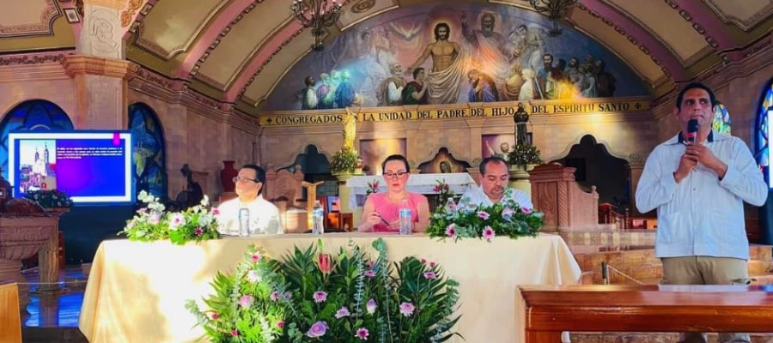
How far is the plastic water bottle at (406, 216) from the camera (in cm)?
383.6
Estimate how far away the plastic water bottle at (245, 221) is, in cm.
387.9
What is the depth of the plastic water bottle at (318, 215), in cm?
402.0
